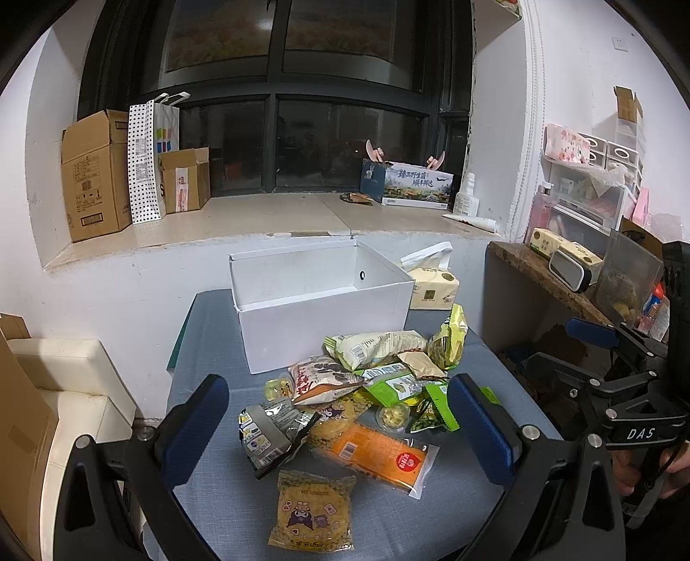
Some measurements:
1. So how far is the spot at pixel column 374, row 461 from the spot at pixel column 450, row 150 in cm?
119.5
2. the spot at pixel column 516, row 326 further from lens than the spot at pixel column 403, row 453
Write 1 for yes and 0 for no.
1
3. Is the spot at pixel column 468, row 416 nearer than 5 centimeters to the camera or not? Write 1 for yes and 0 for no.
0
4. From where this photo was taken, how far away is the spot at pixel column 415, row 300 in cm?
55.0
